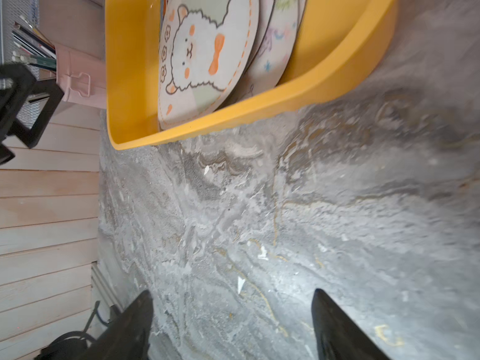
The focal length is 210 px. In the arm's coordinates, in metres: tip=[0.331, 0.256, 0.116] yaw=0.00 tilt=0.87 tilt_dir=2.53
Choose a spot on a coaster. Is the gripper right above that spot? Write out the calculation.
Coaster: pixel (261, 76)
Where the gripper would land: (325, 251)
Gap right in the image ≈ -0.050 m
Gap up in the image ≈ 0.141 m
Image right, in the arm's axes = (cos(yaw), sin(yaw)) = (cos(0.00), sin(0.00)) = (1.000, 0.000)
Image up, in the arm's axes = (-sin(yaw), cos(yaw)) = (0.000, 1.000)
Move = gap right * image right + gap up * image up = -0.050 * (1.000, 0.000) + 0.141 * (0.000, 1.000) = (-0.050, 0.141) m
New position = tip + move = (0.331, 0.256) + (-0.050, 0.141) = (0.281, 0.397) m
Length of the move = sqrt((-0.050)^2 + 0.141^2) = 0.150 m
Lined up (within 0.02 m)? 0.150 >= 0.02, so no
